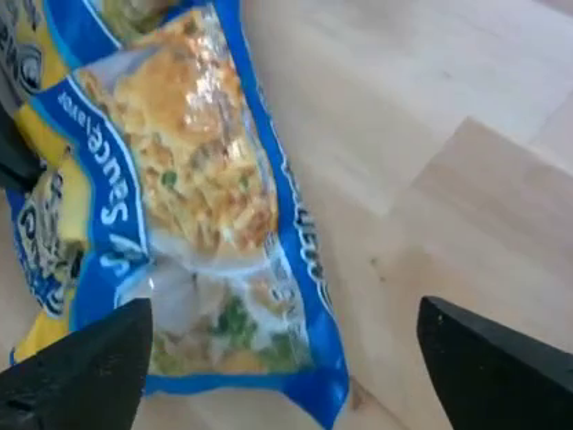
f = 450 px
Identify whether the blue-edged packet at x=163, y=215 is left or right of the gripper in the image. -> I'm going with left.
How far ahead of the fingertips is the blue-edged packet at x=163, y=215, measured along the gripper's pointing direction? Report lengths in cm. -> Looks like 2.9 centimeters.
